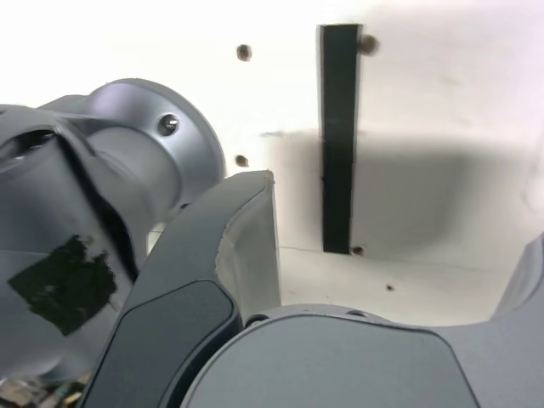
> Give me the depth of the spot at pixel [320, 218].
Around 0.23 metres.
> distance camera the spot at pixel [147, 275]
Around 0.08 metres.
> What's the depth of the spot at pixel [541, 166] in this frame?
Around 0.17 metres.
> Please tell me the depth of the spot at pixel [128, 201] as seen from the camera.
Around 0.17 metres.
> Of the two, the spot at pixel [308, 241] and the spot at pixel [215, 114], which is closest to the camera?
The spot at pixel [215, 114].
